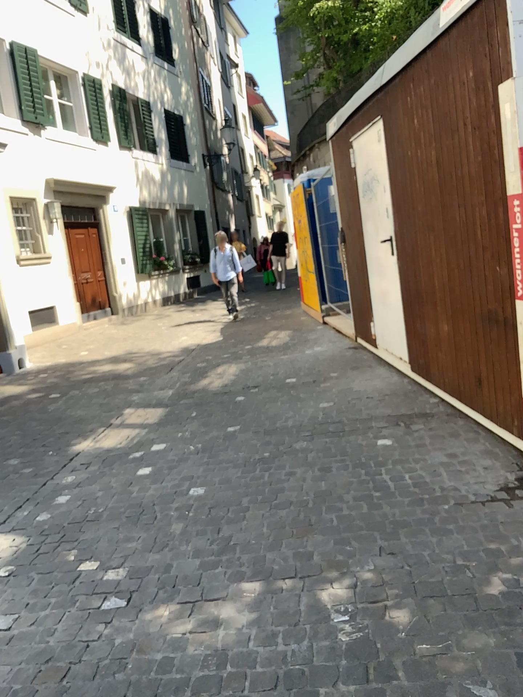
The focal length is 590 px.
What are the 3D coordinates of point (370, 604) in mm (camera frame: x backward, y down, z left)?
(-2156, 946, -395)

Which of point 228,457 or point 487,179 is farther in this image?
point 228,457

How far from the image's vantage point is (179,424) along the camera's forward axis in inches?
189

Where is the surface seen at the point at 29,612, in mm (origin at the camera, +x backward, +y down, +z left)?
(-2471, 1118, 976)

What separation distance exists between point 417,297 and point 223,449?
1.80 metres

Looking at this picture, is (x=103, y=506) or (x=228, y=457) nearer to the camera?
(x=103, y=506)

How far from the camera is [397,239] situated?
179 inches

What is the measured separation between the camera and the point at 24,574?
9.16 ft

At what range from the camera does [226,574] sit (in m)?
2.51

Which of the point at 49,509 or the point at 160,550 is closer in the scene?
the point at 160,550

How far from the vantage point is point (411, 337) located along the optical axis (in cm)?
470

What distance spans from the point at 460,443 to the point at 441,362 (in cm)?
76

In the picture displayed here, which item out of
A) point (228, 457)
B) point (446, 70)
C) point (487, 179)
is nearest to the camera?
point (487, 179)

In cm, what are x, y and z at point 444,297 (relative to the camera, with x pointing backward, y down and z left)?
(-382, -32, -118)

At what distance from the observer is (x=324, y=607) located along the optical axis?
7.18 ft

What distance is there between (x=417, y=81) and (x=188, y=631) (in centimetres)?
339

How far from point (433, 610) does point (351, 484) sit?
3.72 ft

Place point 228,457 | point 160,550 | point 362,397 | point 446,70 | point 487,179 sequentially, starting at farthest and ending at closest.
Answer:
point 362,397 > point 228,457 > point 446,70 > point 487,179 > point 160,550

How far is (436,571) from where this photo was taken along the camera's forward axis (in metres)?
2.29

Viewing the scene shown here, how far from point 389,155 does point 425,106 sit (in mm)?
884

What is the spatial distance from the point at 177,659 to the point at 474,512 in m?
1.46

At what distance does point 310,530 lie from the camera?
2.77 metres

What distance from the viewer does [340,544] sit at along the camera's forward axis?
8.53 ft
